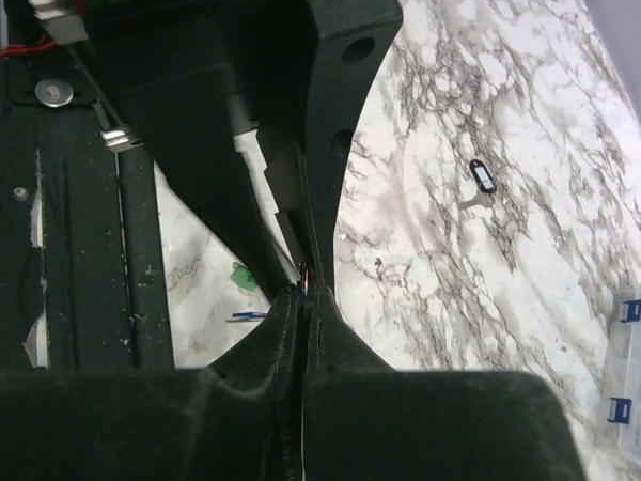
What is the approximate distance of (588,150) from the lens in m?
0.586

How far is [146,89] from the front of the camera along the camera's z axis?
0.246 ft

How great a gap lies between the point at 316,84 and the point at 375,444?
0.084 metres

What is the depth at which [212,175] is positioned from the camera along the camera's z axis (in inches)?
4.26

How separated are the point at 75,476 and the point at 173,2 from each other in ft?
0.242

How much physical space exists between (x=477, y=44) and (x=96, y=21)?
2.041 feet

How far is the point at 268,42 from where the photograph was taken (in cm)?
10.3

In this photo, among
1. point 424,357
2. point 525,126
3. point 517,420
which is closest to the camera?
point 517,420

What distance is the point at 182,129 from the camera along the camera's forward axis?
90mm

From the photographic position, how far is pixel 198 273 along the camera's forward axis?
0.383 m

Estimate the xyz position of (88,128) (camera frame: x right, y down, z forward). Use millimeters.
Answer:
(-218, -105, 393)

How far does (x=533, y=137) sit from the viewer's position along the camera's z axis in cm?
56.0

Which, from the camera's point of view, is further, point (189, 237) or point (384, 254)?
point (384, 254)

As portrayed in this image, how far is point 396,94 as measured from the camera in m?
0.512

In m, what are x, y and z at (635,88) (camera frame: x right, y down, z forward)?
(0.502, -0.243, 0.650)

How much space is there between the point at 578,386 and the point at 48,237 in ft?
1.836

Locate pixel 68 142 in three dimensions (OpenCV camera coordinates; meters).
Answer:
(-0.231, -0.090, 0.384)

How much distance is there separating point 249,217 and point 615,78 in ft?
2.526

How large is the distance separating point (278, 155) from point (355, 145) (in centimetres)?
34.8

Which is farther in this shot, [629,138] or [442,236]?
[629,138]

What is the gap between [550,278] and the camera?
1.634 ft

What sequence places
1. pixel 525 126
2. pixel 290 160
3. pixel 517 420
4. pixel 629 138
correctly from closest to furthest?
pixel 517 420, pixel 290 160, pixel 525 126, pixel 629 138

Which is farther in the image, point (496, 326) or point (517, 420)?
point (496, 326)
